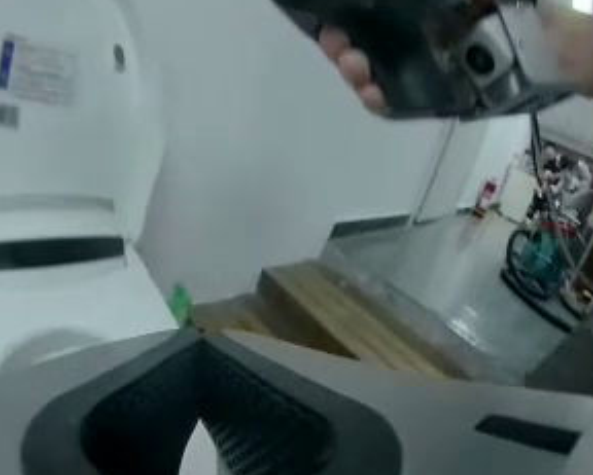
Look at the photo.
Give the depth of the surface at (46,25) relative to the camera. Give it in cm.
31.9 centimeters.
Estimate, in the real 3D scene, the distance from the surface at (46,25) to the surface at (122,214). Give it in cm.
Roughly 38.7 centimeters in a straight line.
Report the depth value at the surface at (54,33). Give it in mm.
Roughly 336 millimeters from the viewpoint.
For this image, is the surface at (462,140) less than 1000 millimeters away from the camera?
no
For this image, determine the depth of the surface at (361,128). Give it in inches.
Around 49.4 inches.
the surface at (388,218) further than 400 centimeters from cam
no
